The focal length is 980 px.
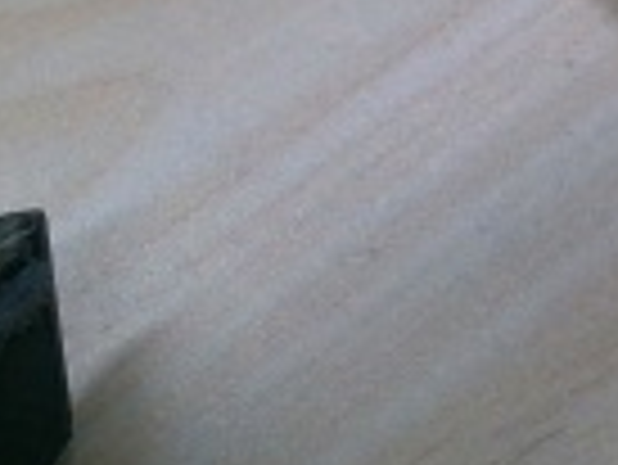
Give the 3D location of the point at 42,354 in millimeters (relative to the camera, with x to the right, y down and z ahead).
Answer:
(-21, 10, 85)

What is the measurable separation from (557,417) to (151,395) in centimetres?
4.1

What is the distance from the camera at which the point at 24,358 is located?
0.267 ft

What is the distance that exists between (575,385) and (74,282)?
54 mm

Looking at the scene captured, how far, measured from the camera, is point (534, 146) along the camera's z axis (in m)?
0.107

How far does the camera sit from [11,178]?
0.117 metres

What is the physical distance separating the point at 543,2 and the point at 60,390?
69 mm

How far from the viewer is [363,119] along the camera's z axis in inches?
4.42

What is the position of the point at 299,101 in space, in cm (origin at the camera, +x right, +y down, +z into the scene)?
(-0.1, -1.5, 11.5)

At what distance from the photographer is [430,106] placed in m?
0.112

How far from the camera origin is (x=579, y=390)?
9.6 centimetres

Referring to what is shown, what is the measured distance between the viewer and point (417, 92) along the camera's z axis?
11.3cm

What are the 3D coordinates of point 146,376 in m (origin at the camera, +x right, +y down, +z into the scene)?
(-0.016, 0.015, 0.104)

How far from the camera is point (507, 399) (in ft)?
0.317

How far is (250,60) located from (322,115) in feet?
0.039

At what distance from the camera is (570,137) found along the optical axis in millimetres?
107

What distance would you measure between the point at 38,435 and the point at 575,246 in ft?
0.181

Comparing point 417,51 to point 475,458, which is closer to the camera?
point 475,458
